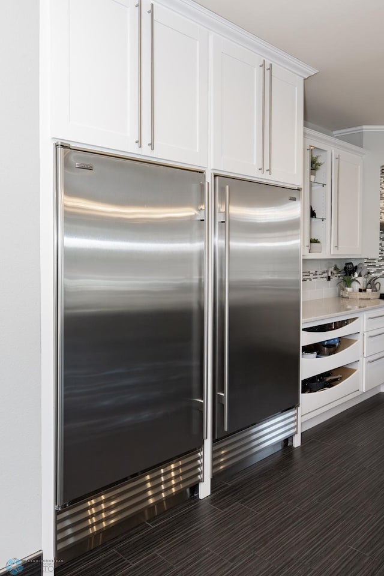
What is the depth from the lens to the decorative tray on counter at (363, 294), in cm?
441.8
